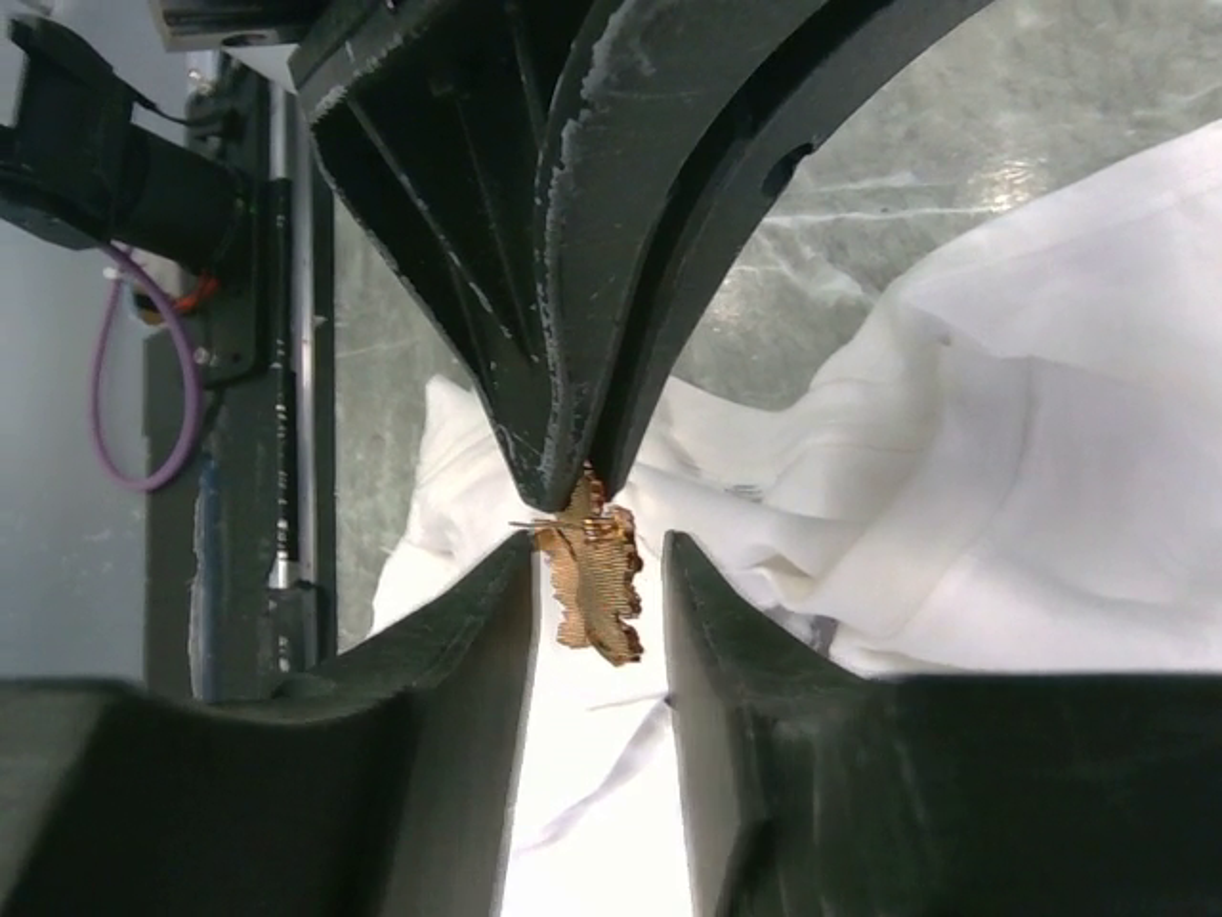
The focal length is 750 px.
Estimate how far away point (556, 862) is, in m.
0.29
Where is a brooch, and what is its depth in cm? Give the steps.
Position in the image: (594, 570)
Edge pixels: (571, 496), (619, 665)
Size in pixels = √((619 − 571)² + (665 − 496)²) = 176 px
Actual size ≈ 3.6 cm
Depth = focal length × actual size / size in pixels = 750 × 3.6 / 176 = 15.3 cm
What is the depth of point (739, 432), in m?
0.28
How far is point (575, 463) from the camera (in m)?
0.13
